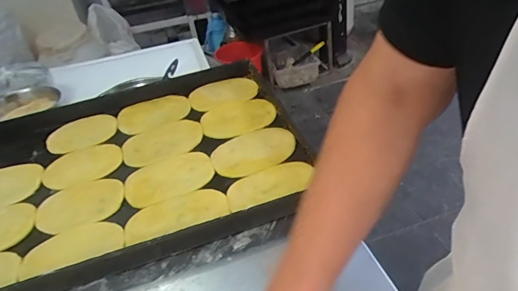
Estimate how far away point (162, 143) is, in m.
0.689
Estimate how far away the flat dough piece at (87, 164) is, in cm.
66.8
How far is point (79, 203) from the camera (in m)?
0.586
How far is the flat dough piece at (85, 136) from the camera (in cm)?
73.1
